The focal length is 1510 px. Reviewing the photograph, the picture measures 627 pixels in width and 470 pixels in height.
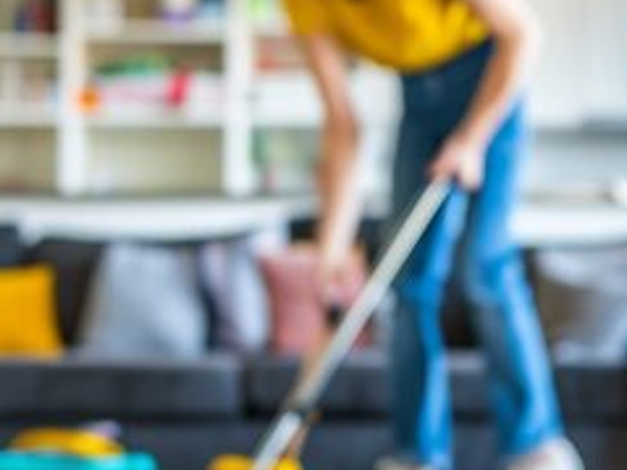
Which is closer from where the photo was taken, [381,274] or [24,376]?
[381,274]

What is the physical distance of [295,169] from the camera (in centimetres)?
670

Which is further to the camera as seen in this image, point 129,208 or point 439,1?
point 129,208

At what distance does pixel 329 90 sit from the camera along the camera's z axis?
2844 millimetres

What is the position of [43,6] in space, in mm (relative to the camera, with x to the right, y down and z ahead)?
(-1189, -1006, 6818)

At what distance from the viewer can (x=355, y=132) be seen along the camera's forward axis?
290 cm

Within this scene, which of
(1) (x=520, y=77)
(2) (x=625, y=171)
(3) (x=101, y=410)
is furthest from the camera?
(2) (x=625, y=171)

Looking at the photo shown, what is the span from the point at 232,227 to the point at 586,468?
79.8 inches

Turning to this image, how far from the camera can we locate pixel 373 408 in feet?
11.6

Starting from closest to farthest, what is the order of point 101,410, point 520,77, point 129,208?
point 520,77
point 101,410
point 129,208

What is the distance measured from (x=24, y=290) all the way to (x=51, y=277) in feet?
0.36

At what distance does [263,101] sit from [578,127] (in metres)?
1.33

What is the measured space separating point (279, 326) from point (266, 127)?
250 cm

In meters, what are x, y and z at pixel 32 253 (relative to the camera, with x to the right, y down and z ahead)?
(-0.82, 0.06, 4.49)

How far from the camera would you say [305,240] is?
4.49 metres

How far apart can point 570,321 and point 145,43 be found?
345 centimetres

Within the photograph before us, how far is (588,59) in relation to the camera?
6295 millimetres

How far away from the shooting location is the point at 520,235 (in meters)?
5.01

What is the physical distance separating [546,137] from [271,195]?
5.44ft

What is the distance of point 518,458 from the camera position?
2.92m

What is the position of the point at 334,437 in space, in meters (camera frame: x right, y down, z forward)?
(0.05, 0.47, 3.54)

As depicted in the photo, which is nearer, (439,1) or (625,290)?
(439,1)

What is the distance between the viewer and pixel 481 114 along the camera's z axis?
2.68m
